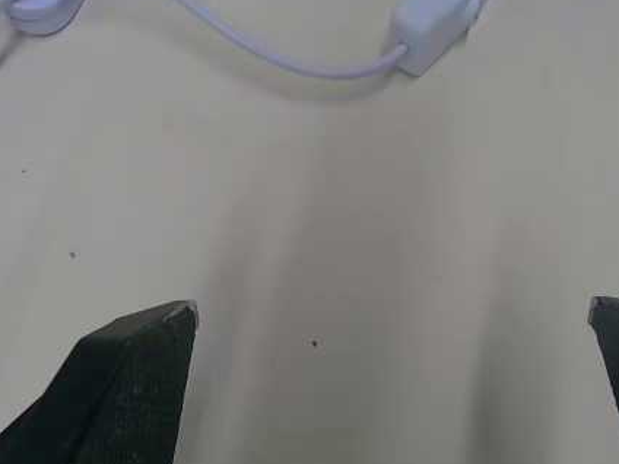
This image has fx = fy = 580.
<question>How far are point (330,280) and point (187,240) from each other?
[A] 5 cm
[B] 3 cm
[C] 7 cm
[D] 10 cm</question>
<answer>A</answer>
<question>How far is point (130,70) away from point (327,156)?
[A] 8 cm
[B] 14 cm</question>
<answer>A</answer>
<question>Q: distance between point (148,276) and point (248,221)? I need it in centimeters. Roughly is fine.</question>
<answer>4 cm</answer>
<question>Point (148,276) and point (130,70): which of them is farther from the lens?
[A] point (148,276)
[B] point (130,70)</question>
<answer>B</answer>
